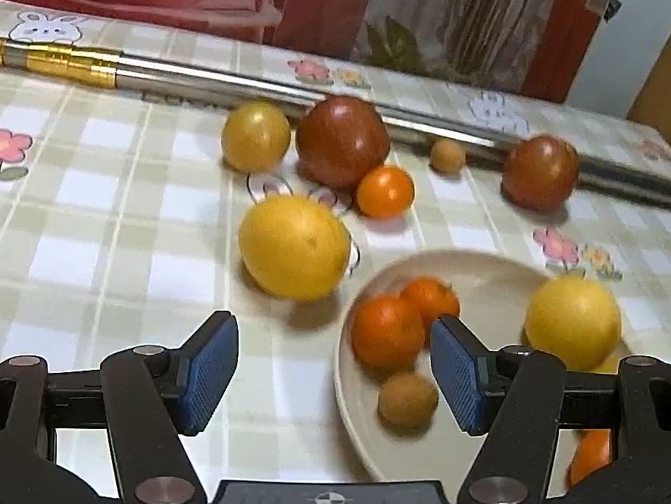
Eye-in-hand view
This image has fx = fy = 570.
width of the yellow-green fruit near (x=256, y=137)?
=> 43mm
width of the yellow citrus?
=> 58mm
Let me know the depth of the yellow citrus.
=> 264mm
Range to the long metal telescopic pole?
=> 399mm
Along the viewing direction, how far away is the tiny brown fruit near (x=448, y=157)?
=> 422mm
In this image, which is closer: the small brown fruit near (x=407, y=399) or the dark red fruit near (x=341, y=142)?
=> the small brown fruit
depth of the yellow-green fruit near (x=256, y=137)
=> 344mm
